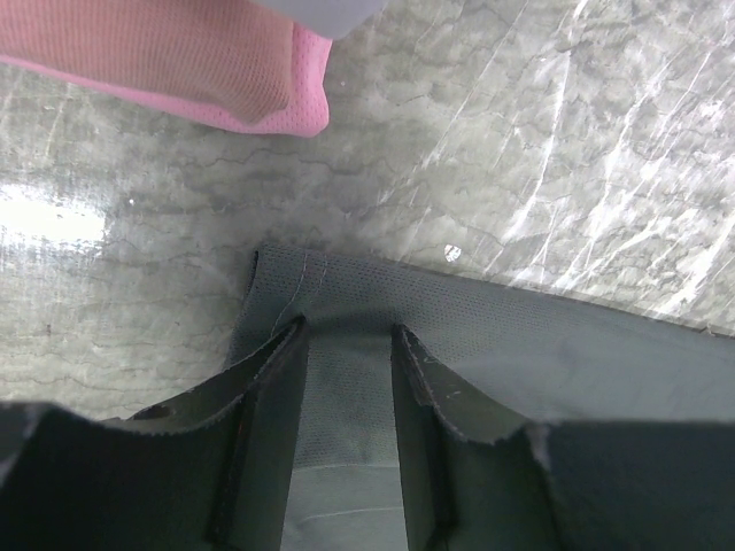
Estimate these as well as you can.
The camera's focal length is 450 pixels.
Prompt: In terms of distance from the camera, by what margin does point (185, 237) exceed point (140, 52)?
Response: ~6.0cm

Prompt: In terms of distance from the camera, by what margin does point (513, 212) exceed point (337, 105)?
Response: ~3.8cm

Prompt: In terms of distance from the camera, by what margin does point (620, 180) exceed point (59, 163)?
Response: ~6.6cm

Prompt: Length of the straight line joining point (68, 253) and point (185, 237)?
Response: ~3.0cm

